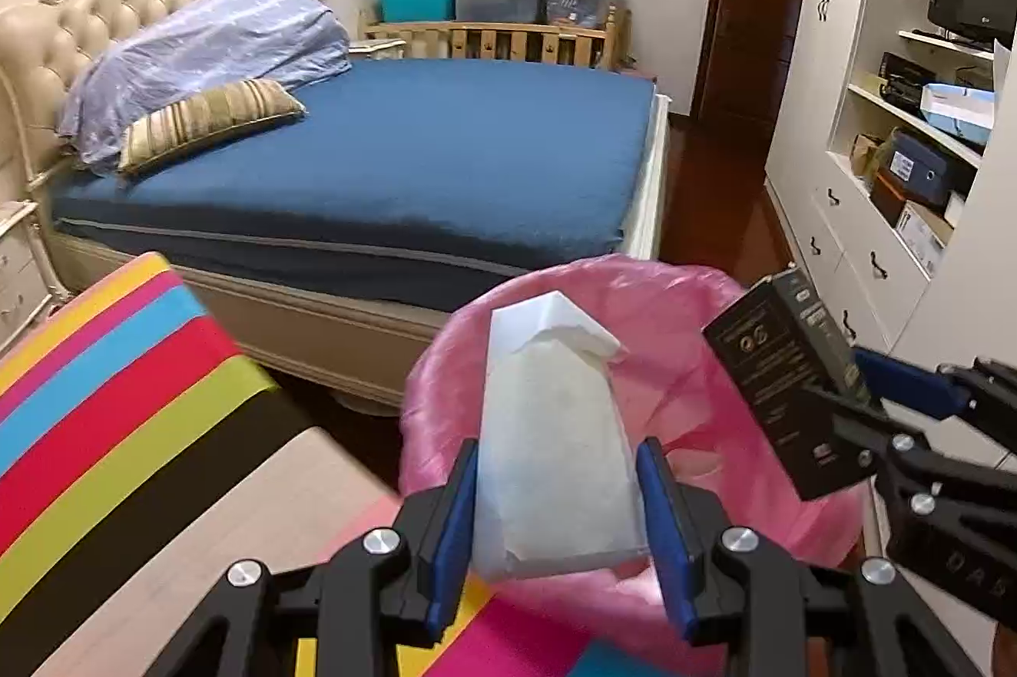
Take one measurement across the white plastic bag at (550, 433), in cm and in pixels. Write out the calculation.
Real size: about 3.5 cm
Edge pixels: (479, 441), (622, 425)
Size in the image = sqrt((622 - 479)^2 + (441 - 425)^2) = 144 px
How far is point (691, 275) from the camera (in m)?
0.304
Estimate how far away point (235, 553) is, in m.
0.159
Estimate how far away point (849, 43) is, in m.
1.291
